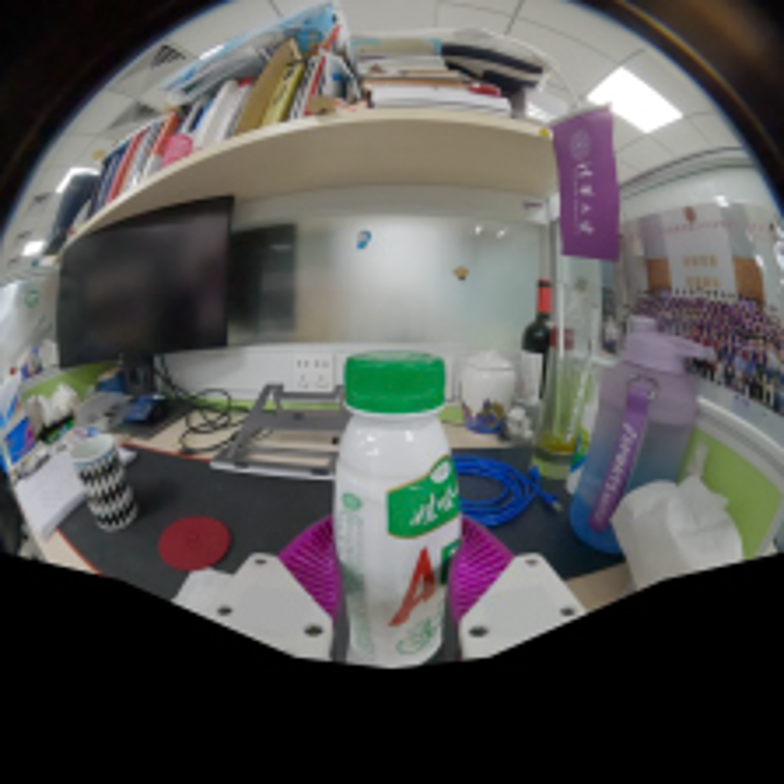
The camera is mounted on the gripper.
Order the white plastic bottle at <397, 523> and the white container at <488, 383> by distance to the camera: which is closest?
(1) the white plastic bottle
(2) the white container
Answer: (1)
Longest visible extent of the white container at <488, 383>?
(1) 0.251 metres
(2) 0.069 metres
(3) 0.132 metres
Answer: (3)
0.07 metres: is the white container at <488, 383> wider than that?
(1) No
(2) Yes
Answer: (2)
